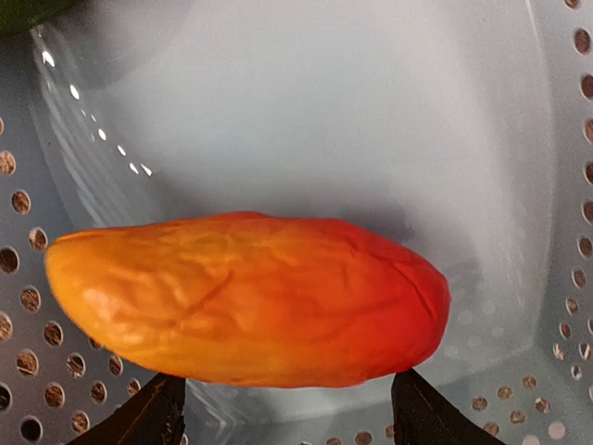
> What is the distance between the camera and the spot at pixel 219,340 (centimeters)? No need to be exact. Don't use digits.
Six centimetres.
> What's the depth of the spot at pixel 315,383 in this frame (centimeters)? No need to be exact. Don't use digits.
Seven centimetres.
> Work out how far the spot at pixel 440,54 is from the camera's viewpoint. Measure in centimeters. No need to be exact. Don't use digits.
Eight centimetres.
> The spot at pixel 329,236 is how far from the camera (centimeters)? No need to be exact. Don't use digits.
Seven centimetres.
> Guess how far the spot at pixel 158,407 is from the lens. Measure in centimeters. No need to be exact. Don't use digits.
Seven centimetres.
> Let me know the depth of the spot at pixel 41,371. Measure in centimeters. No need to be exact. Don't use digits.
Seven centimetres.
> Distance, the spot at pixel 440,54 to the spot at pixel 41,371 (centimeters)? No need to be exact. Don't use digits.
Sixteen centimetres.
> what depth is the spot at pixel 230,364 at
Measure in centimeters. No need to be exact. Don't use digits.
Six centimetres.
